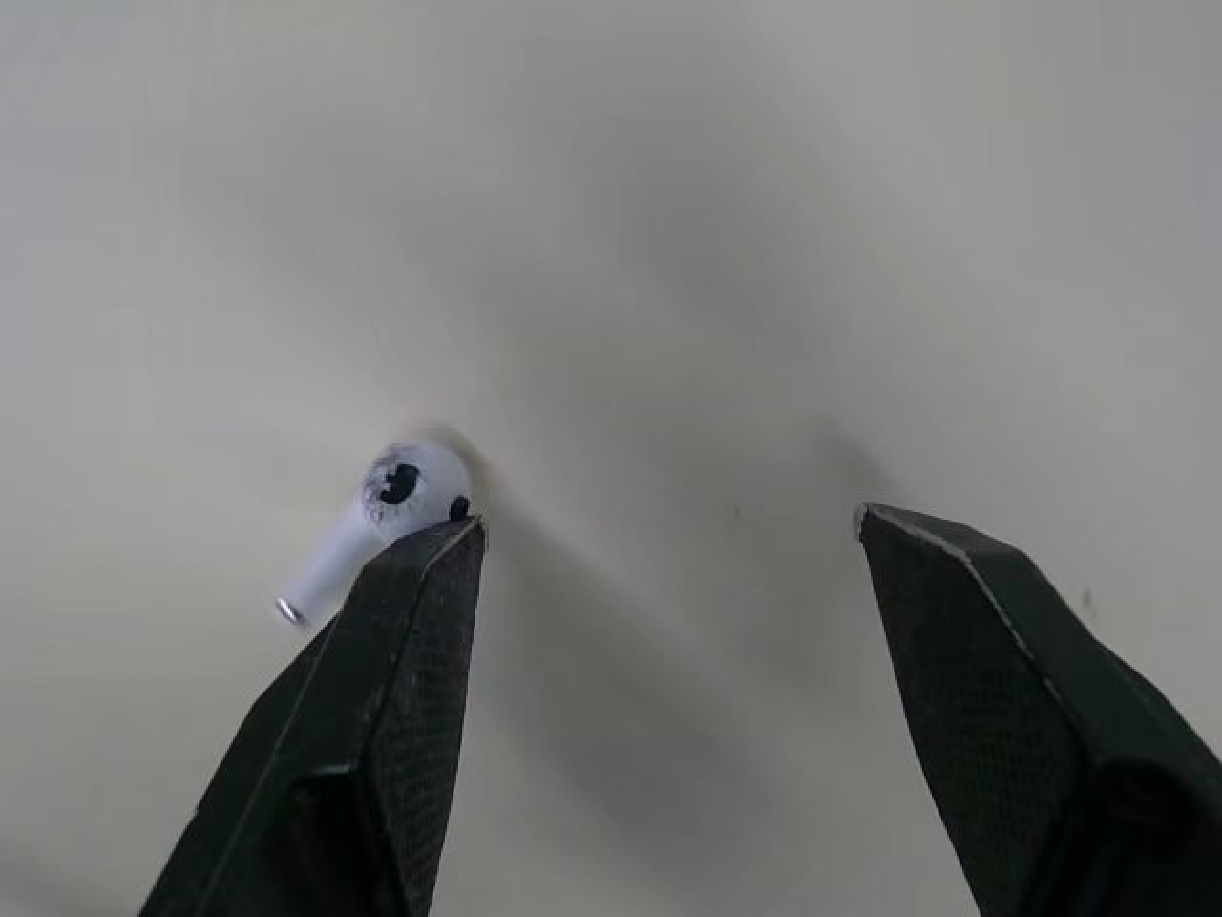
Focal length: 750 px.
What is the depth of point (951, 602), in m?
0.076
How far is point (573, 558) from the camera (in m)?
0.115
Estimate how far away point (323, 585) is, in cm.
10.8
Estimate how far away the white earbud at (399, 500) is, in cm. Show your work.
True size ≈ 2.7 cm
Edge pixels: (305, 565), (459, 459)
Apparent size = √((459 - 305)² + (565 - 459)²) = 187 px
Distance from the camera = focal length × true size / apparent size = 750 × 2.7 / 187 = 10.8 cm
